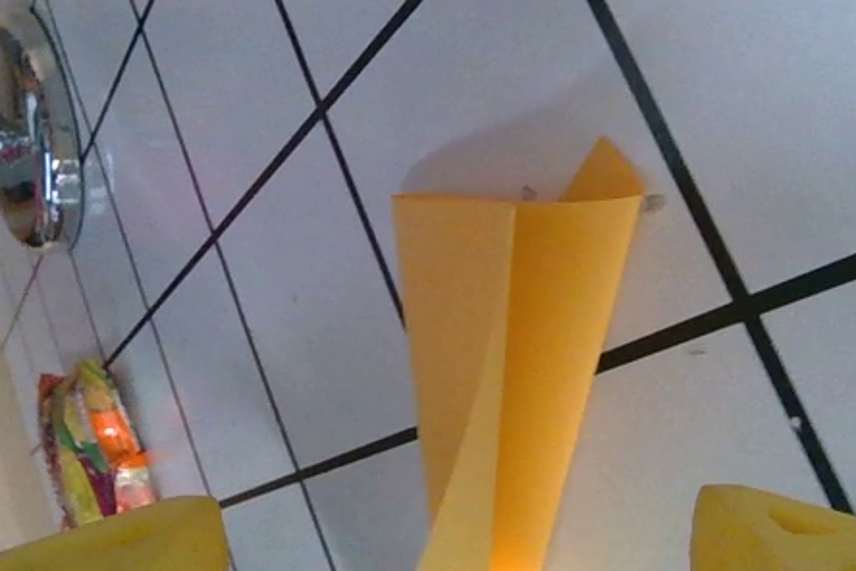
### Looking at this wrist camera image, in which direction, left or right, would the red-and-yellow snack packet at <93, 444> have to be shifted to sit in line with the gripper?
right

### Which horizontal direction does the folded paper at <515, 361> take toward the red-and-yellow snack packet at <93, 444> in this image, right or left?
left

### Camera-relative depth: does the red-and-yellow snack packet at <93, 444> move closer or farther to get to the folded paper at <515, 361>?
closer

